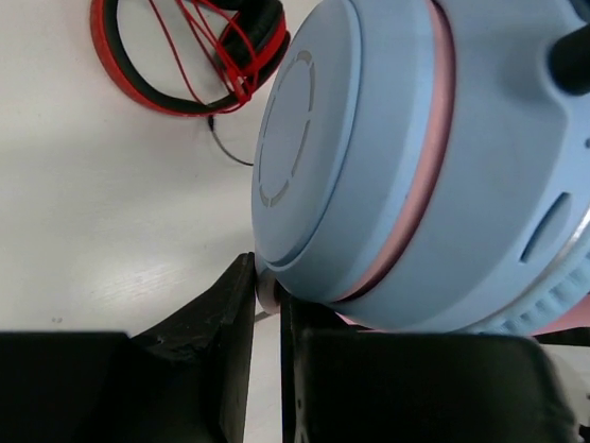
**Depth-wise, which is further back, the spot at pixel (208, 73) or the spot at pixel (354, 145)?**
The spot at pixel (208, 73).

**which one is more distant the spot at pixel (210, 136) or the spot at pixel (569, 147)**
The spot at pixel (210, 136).

**What's the distance from my viewpoint to the spot at pixel (400, 271), in centimetres?**
8.7 centimeters.

**is the spot at pixel (385, 33) closer than 12 centimeters to the camera**
Yes.

**What's the range from the camera to the spot at pixel (484, 107), in centimetres?**
7.8 centimeters.

